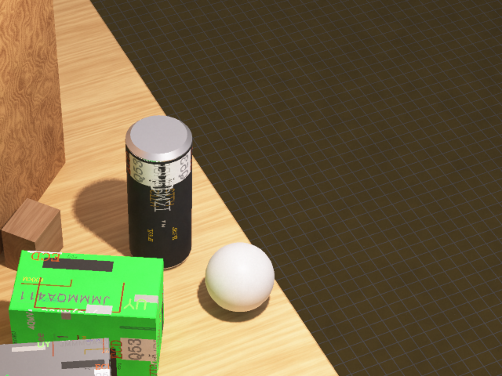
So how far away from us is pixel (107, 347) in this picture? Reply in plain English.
Looks like 0.921 meters.
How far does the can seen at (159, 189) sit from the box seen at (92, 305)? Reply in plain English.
I get 0.115 meters.
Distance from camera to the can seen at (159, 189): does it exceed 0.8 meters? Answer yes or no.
Yes.
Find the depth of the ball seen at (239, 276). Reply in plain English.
1.139 meters from the camera.
